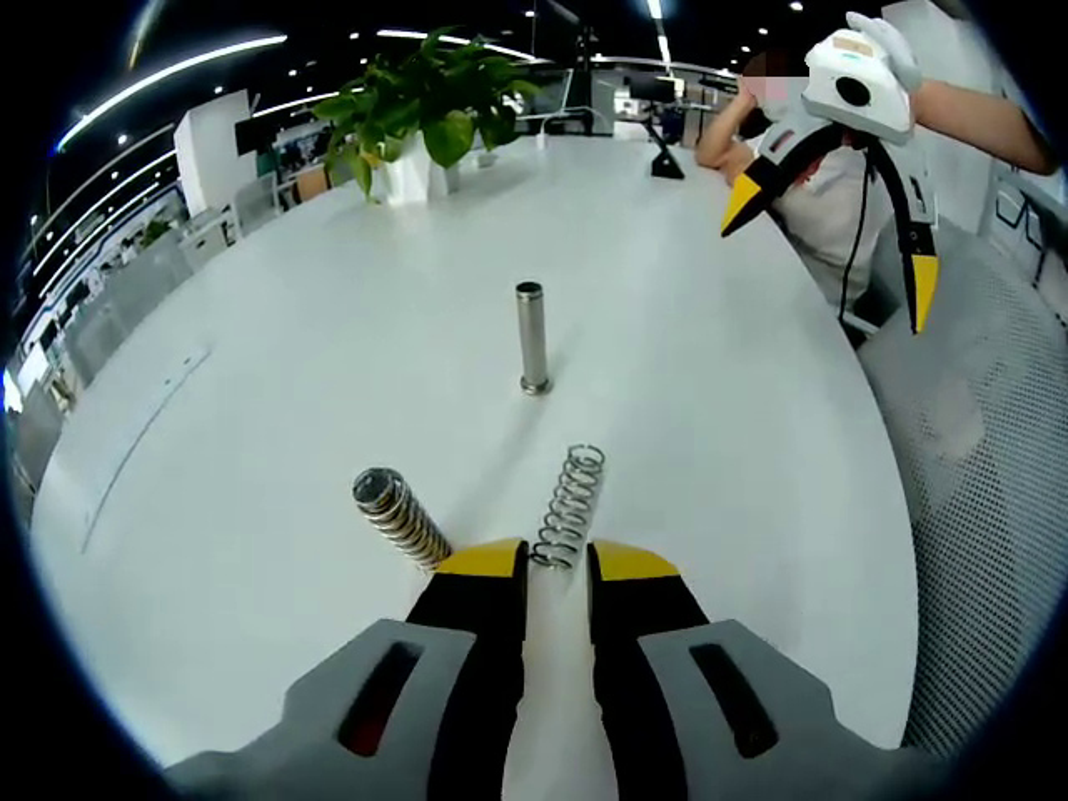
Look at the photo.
**Question:** Please estimate how far the spring seen at (564, 524) lies from the plant seen at (446, 95).
**Answer:** Approximately 533 mm

**Question:** Please work out how wide the spring seen at (564, 524) is.
**Answer:** Approximately 17 mm

**Question:** Work out how far the spring seen at (564, 524) is from the camera's viewpoint.
**Answer:** Approximately 131 mm

**Question:** Along the viewing direction, how far away is the plant seen at (446, 95)?
**Answer:** Approximately 351 mm

